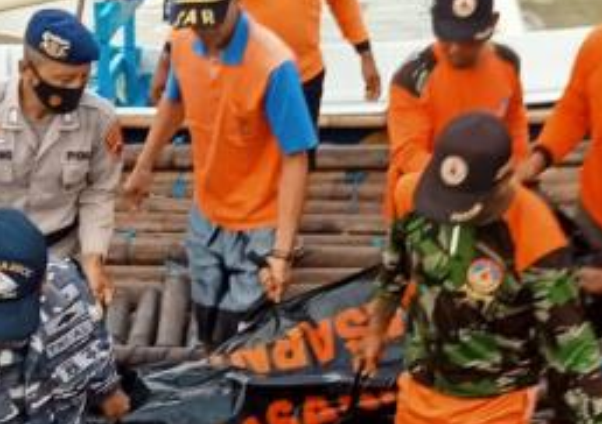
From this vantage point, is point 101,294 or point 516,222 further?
point 101,294

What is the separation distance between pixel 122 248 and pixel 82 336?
3.19 m

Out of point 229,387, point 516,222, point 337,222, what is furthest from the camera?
point 337,222

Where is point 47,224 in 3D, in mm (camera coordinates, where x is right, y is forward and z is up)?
(-848, 3845, -45)

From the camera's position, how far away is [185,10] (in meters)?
4.01

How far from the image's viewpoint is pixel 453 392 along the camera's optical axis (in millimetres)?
3167

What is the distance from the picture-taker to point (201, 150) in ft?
14.5

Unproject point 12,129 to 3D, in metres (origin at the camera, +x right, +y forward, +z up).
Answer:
(-0.90, 3.62, 0.26)

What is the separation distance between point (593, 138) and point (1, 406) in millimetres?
2306

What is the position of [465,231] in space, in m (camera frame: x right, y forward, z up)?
(0.43, 3.02, -0.05)

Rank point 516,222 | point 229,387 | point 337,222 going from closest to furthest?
point 516,222
point 229,387
point 337,222

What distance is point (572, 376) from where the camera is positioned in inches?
121

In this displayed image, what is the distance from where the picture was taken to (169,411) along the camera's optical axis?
3844 millimetres

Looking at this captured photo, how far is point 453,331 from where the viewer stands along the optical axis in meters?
3.11

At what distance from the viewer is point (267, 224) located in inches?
174

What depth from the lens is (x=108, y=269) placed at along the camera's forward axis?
19.4 feet

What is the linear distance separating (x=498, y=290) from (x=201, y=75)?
66.1 inches

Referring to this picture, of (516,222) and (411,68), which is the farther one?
(411,68)

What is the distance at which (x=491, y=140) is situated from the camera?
2.80 m

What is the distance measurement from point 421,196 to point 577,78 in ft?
4.31

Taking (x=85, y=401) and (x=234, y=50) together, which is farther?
(x=234, y=50)

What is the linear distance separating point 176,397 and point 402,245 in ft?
3.52

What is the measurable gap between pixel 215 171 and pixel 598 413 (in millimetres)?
1879
